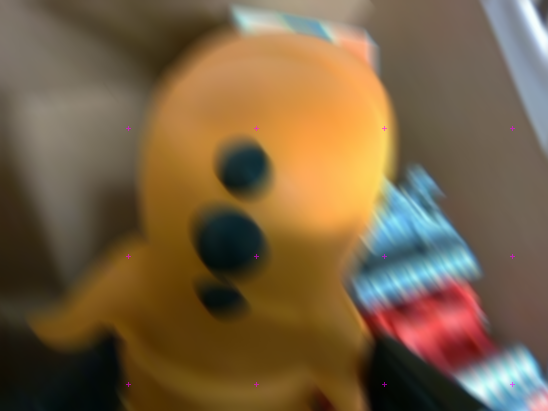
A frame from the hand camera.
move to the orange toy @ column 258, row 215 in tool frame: 0.6 cm to the right, 3.6 cm up, 0.3 cm forward
